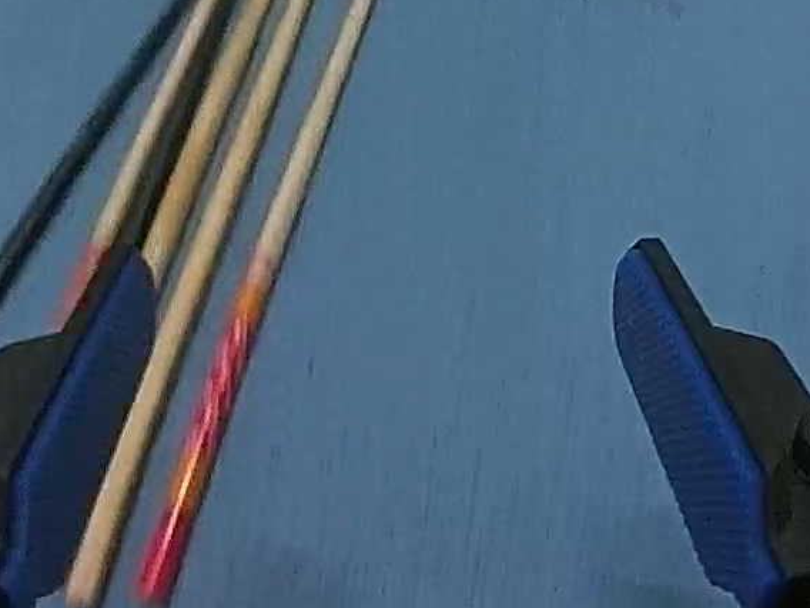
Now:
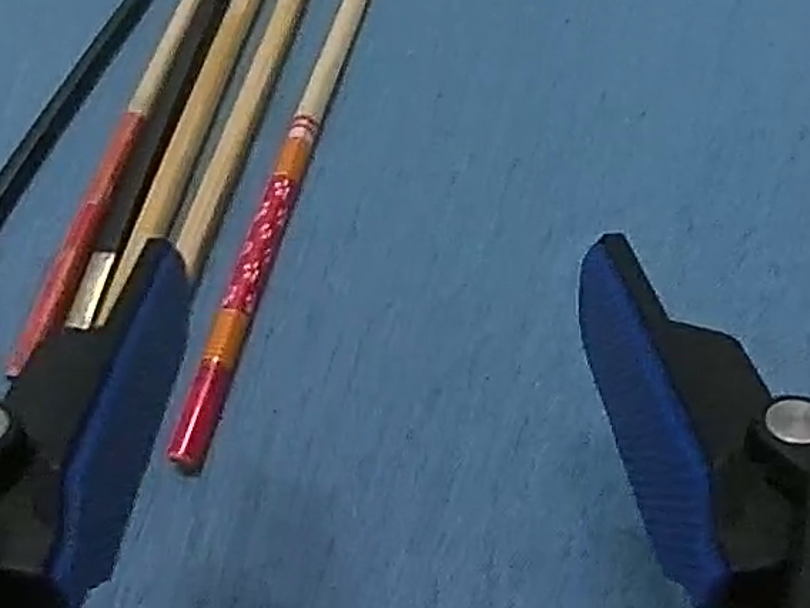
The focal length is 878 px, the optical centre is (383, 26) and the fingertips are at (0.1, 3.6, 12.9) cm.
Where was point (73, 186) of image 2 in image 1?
[41, 313]
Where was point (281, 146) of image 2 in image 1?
[245, 272]
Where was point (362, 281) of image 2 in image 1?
[332, 413]
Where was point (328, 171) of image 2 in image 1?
[292, 301]
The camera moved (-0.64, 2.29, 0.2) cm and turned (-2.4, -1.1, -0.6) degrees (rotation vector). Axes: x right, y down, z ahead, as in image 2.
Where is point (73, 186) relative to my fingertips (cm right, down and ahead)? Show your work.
Match in image 1: (41, 313)
Lens distortion: too large to triangulate
Estimated depth: about 21.0 cm
Right of the camera: about -7.9 cm
Down from the camera: about 4.1 cm
Offset = (right, down, depth) - fingertips = (-7.9, 4.1, 21.0) - (0.1, 3.6, 12.9) = (-8.0, 0.5, 8.1) cm
Between the fingers? no
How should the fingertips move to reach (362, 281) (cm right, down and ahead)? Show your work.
Match in image 1: (332, 413)
Lens distortion: too large to triangulate
Estimated depth: about 17.7 cm
Right of the camera: about -0.4 cm
Down from the camera: about 5.3 cm
Offset = (right, down, depth) - fingertips = (-0.4, 5.3, 17.7) - (0.1, 3.6, 12.9) = (-0.5, 1.7, 4.8) cm
Between the fingers? no
